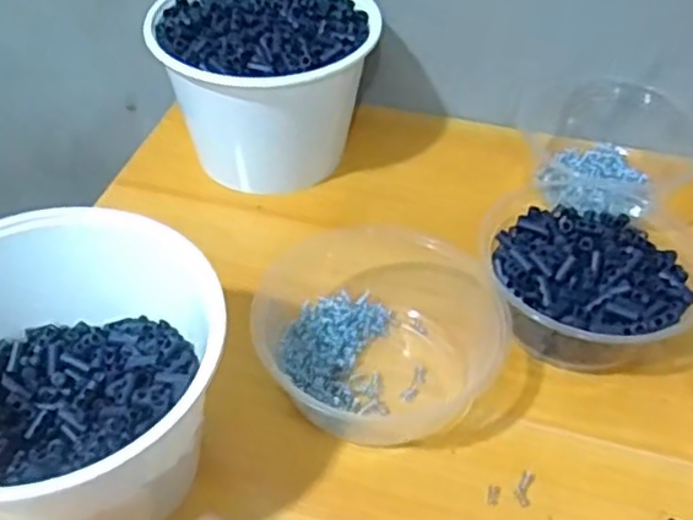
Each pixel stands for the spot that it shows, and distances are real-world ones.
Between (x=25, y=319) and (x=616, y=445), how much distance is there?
0.346m

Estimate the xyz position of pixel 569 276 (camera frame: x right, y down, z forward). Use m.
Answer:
(0.135, 0.010, 0.469)

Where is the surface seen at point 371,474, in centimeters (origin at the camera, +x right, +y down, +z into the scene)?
(1.3, 12.1, 42.3)

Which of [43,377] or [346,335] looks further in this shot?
[346,335]

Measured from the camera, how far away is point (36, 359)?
0.418 m

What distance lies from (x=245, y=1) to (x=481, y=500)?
1.292 feet

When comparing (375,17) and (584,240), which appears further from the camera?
(375,17)

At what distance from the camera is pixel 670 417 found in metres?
0.456

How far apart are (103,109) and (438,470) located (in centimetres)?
53.2

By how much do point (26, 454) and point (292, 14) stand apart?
1.193 feet

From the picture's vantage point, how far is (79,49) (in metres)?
0.718

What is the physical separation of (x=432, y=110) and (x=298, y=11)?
0.157m

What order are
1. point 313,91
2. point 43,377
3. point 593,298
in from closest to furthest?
point 43,377 < point 593,298 < point 313,91

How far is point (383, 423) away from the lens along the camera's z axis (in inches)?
17.38

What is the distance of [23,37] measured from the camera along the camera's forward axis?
2.390ft

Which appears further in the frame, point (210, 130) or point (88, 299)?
point (210, 130)

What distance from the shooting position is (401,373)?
47.1 centimetres

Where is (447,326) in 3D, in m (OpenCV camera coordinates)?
(0.065, 0.044, 0.498)

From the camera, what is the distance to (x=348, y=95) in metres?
0.581

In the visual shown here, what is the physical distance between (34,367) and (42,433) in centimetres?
4.0

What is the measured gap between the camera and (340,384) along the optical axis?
452 millimetres

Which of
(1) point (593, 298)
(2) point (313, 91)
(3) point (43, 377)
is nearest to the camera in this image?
(3) point (43, 377)

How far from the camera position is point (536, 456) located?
432 mm
